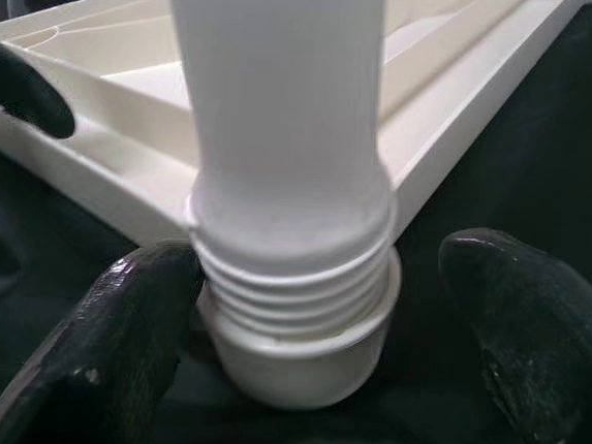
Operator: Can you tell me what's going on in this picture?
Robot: A white plastic tube with raised rings near its lower end stands upright in a round white cup-like piece. Black gripper fingers are on either side of it, and an off-white tray with compartments sits behind on a dark surface.
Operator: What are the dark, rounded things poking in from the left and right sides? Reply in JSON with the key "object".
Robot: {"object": "gripper fingers"}
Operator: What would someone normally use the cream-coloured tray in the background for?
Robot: It is normally used for holding and sorting items.
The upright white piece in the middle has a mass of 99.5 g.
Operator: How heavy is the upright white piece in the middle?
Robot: 99.5 g
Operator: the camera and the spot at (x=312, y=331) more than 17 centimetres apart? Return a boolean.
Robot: false
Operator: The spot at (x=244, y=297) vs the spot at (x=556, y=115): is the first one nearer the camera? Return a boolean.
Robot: true
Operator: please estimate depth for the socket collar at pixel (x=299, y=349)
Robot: ~8.3 centimetres
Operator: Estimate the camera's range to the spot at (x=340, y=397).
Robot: ~10.0 centimetres
